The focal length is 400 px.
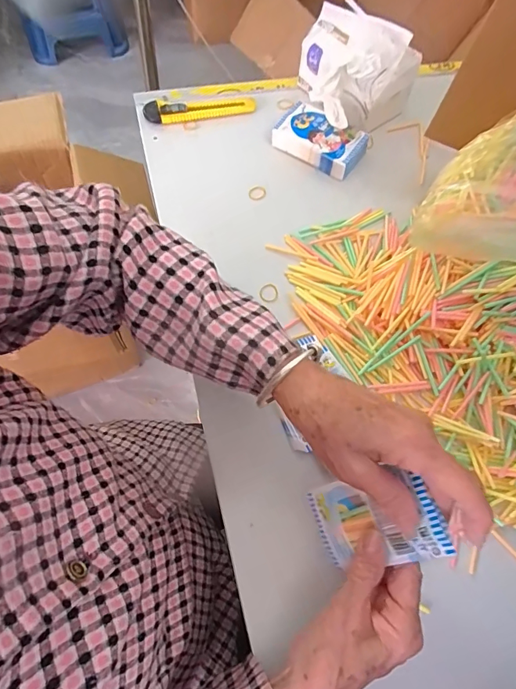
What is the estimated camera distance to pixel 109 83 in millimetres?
1569

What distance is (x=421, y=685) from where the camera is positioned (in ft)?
0.955

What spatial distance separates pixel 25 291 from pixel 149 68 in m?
0.815

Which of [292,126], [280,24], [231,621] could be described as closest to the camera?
[231,621]

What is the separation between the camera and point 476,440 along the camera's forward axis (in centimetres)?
37.2

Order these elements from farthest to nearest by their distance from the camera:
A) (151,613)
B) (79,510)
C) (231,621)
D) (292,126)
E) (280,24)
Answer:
1. (280,24)
2. (292,126)
3. (231,621)
4. (151,613)
5. (79,510)

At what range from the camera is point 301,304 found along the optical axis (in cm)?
44.8

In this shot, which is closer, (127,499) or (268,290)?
(127,499)

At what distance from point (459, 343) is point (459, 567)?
206 mm

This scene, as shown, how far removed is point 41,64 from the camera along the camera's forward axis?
1.628 metres

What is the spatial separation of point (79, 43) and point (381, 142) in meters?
1.559

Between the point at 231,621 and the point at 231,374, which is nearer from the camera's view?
the point at 231,374

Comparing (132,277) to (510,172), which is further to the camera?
(510,172)

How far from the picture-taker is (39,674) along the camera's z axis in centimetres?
18.3

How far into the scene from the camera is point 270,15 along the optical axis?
91.4cm

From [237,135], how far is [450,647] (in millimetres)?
611

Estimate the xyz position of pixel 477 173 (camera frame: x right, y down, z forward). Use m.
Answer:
(0.232, -0.176, 0.462)

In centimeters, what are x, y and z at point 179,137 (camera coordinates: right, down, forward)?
(-10.5, -26.6, 56.7)

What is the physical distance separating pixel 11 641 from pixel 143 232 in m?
0.249

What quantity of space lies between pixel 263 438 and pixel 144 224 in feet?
0.673

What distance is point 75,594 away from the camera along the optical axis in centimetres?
20.2

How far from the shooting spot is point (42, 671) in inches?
7.25

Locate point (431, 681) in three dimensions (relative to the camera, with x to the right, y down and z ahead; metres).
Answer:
(0.137, 0.267, 0.292)
